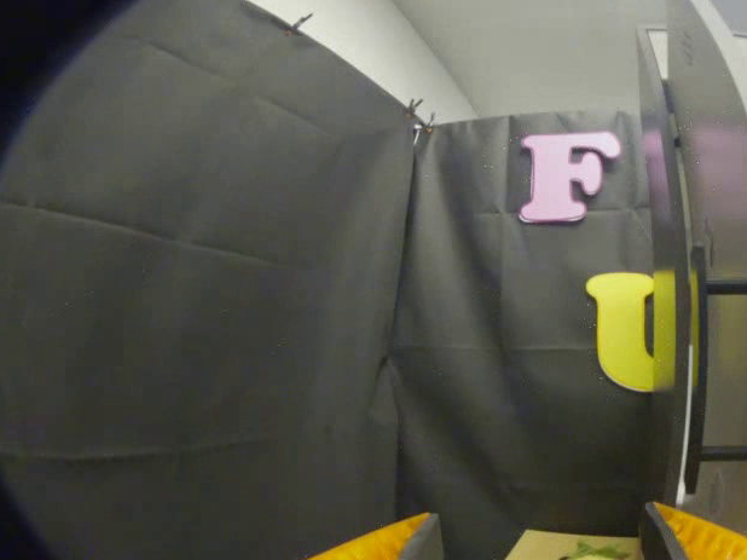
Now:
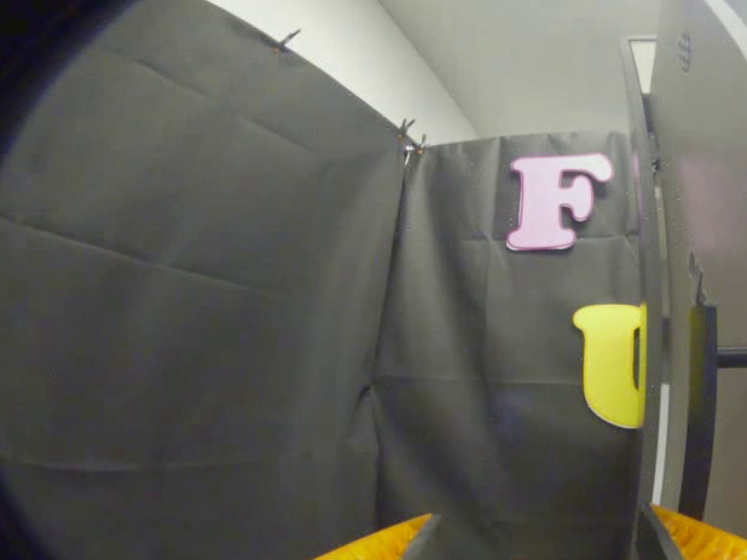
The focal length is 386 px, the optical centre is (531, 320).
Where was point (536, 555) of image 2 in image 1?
[554, 522]
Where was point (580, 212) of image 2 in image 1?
[590, 186]
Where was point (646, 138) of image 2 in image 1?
[665, 118]
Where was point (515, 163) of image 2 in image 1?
[525, 141]
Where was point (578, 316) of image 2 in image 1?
[591, 284]
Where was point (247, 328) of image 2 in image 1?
[269, 302]
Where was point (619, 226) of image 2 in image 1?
[628, 200]
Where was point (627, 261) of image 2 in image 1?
[636, 233]
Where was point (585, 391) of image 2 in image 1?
[599, 356]
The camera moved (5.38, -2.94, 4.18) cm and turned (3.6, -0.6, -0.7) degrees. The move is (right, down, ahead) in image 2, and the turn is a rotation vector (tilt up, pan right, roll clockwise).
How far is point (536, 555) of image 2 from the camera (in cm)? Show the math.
Same point in image 1: (554, 522)
Lens distortion: too large to triangulate
Depth by eye ~ 91.0 cm
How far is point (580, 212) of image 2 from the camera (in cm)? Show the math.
Same point in image 1: (590, 186)
Lens distortion: too large to triangulate
Depth by eye ~ 113.0 cm
